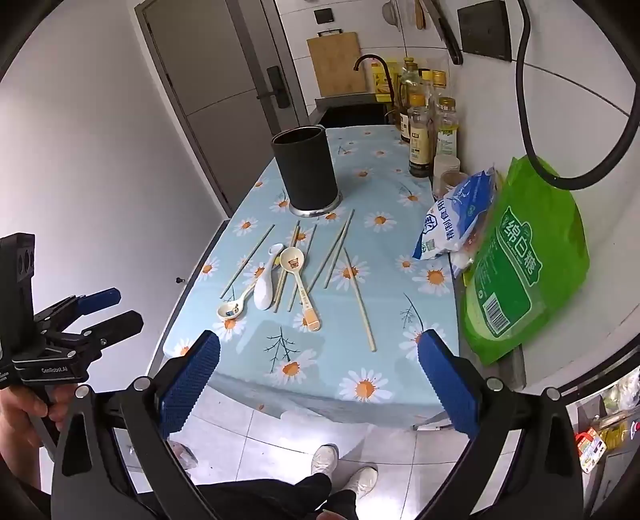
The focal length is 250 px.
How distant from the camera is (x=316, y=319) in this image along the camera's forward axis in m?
0.34

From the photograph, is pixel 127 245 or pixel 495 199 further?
pixel 127 245

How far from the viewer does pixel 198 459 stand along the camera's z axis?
90.5cm

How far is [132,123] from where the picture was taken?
1.03 metres

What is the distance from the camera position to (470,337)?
26.5 centimetres

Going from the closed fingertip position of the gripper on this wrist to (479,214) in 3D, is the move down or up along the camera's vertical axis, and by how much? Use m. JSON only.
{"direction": "up", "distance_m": 0.100}

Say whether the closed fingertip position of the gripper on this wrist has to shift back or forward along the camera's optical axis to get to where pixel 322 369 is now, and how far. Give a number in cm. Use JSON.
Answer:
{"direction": "forward", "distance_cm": 17.0}

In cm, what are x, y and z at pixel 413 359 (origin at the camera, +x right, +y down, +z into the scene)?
(12.2, 11.9, 28.0)

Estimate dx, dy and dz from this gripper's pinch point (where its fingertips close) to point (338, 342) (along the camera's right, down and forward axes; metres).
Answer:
(0.027, 0.067, 0.190)

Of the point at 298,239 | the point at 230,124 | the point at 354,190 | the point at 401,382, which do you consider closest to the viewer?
the point at 401,382

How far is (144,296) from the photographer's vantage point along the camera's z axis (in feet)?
4.30

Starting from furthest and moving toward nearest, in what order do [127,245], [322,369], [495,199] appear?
[127,245]
[322,369]
[495,199]

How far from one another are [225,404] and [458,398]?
4.493 ft

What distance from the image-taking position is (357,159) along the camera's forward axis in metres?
0.64

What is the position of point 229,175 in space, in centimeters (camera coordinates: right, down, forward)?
(-68.2, -70.1, 173.0)

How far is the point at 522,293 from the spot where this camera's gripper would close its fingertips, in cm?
20.1

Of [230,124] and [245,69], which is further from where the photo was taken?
[230,124]

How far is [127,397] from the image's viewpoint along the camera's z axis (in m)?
0.05

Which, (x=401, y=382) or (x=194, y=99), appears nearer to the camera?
(x=401, y=382)

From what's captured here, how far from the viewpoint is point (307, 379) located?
0.29 meters

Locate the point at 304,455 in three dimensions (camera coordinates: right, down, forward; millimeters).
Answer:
(-59, 876, 888)

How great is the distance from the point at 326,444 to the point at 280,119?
1.79 meters

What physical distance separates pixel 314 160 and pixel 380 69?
3.223 feet

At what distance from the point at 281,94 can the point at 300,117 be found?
0.19 metres

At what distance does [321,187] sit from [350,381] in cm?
35.6

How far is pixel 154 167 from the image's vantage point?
51.19 inches

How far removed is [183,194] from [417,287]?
180.5 centimetres
